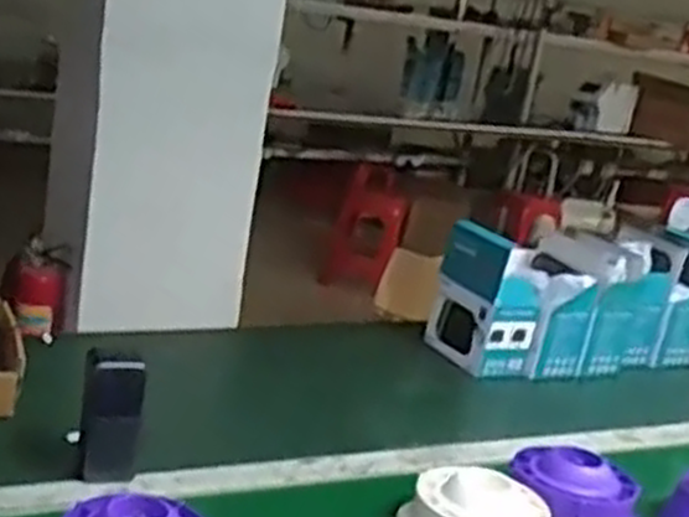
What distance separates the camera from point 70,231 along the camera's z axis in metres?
2.303

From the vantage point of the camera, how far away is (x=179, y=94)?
88.97 inches

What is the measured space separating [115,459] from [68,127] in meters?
1.511

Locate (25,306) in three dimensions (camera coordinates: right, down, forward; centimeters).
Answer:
(-77.8, 11.6, 226.6)

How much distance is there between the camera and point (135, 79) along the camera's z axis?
219.4 centimetres

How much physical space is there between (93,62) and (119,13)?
13.1cm

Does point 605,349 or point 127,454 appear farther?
point 605,349

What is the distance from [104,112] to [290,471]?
56.04 inches

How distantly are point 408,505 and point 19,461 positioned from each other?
0.406 meters

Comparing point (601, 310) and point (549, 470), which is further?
point (601, 310)

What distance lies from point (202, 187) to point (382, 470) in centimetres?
146.8

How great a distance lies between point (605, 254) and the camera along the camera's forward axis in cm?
142.6

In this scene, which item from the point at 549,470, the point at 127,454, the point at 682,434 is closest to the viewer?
the point at 127,454

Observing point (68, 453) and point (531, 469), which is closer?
point (68, 453)

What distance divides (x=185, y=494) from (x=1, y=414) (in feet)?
0.729

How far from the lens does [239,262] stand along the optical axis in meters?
2.547

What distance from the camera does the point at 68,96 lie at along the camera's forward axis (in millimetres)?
2255

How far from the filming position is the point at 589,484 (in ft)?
3.324

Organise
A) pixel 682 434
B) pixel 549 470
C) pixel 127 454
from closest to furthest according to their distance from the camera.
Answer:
pixel 127 454, pixel 549 470, pixel 682 434

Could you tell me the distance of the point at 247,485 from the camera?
0.956 meters

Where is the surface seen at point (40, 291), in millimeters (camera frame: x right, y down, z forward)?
(-751, 81, 2303)

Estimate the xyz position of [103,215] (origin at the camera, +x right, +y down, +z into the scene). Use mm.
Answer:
(-587, -107, 2300)

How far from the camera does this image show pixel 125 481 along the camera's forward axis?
2.999 ft
